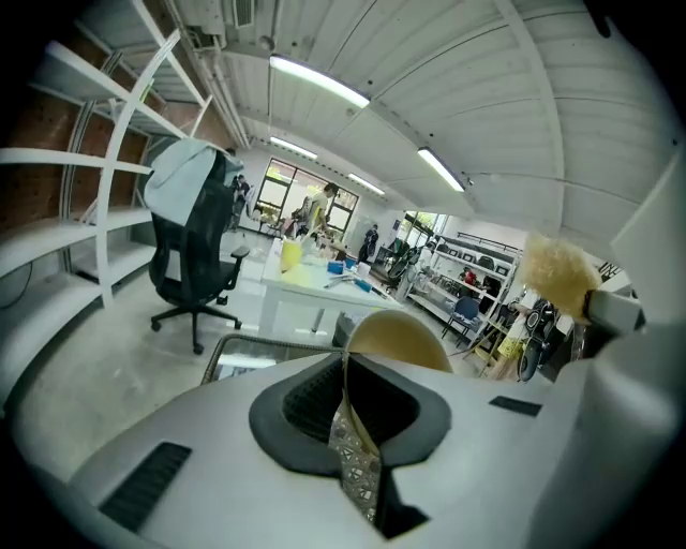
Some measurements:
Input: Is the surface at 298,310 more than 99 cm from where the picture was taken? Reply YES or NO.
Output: YES
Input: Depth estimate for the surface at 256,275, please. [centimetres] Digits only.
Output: 227.3
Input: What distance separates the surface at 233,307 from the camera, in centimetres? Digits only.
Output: 138.6
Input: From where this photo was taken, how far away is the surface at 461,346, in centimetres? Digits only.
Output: 231.5
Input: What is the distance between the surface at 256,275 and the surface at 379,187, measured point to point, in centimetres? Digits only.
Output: 407.2
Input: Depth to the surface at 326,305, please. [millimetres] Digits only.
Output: 592
